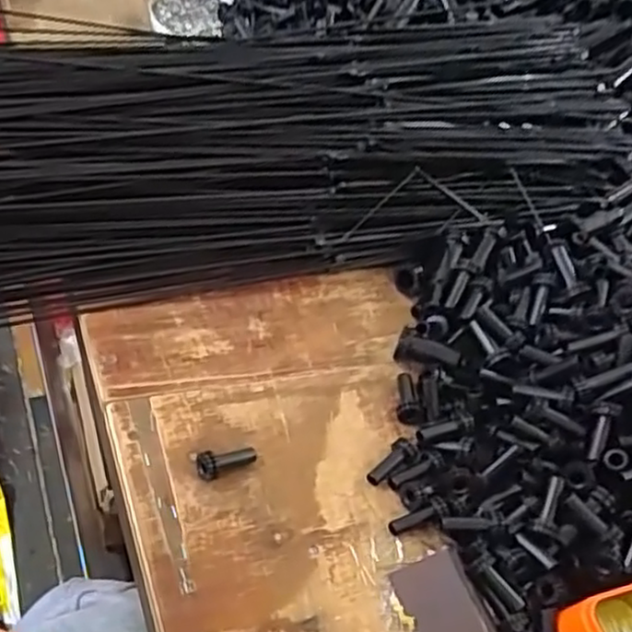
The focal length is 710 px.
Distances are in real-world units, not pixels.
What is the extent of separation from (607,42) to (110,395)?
25.06 inches

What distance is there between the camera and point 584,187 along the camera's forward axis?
63.3 centimetres

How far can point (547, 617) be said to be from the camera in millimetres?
423

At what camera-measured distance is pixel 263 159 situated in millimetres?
549

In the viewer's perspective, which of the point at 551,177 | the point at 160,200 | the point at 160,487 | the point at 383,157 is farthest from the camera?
the point at 551,177

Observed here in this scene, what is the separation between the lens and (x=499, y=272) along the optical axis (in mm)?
567

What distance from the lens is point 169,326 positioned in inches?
19.64

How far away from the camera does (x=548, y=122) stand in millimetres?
646

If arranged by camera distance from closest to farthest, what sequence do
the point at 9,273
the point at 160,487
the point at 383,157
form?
the point at 160,487 < the point at 9,273 < the point at 383,157

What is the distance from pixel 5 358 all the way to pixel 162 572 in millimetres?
1031

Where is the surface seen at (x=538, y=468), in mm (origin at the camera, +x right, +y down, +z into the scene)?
(144, 103, 479)

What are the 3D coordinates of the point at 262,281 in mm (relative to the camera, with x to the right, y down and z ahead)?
(-42, -22, 541)

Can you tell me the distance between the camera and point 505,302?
54.4 centimetres

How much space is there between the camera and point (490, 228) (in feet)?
1.917

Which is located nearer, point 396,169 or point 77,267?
point 77,267

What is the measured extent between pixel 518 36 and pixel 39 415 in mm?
915

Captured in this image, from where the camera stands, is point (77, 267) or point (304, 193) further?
point (304, 193)

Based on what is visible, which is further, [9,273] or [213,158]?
[213,158]

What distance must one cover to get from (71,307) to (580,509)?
1.163ft

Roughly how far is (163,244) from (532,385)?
270 mm

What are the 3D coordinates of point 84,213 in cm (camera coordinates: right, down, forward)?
(-16.0, -6.7, 49.4)

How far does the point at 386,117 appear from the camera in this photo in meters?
0.589

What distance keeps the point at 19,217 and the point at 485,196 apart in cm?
34.7
